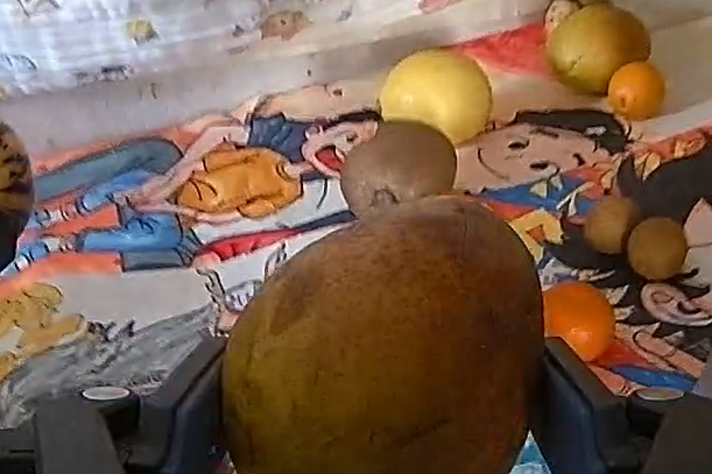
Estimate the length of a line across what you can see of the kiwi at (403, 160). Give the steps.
True size ≈ 5.6 cm
Endpoints: (340, 179), (453, 146)
Size in pixels = √((453 − 340)² + (179 − 146)²) = 118 px
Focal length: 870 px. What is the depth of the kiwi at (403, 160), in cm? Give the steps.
Depth = focal length × true size / size in pixels = 870 × 5.6 / 118 = 41.3 cm
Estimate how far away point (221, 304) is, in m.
0.388
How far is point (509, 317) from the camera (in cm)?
11.8
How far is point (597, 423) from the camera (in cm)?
9.9
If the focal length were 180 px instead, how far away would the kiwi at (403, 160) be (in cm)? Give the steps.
Depth = focal length × true size / size in pixels = 180 × 5.6 / 118 = 8.5 cm
